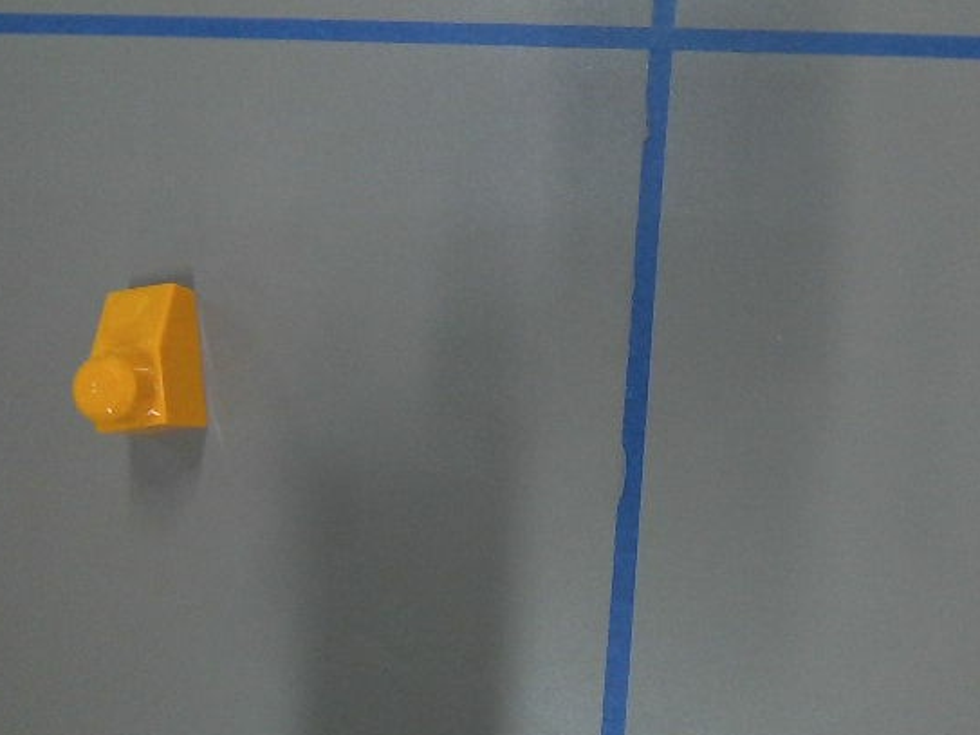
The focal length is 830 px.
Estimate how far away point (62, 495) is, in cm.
38.3
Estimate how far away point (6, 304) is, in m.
0.391
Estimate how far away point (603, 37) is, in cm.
37.0
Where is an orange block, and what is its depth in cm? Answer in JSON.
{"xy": [139, 378], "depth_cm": 33.4}
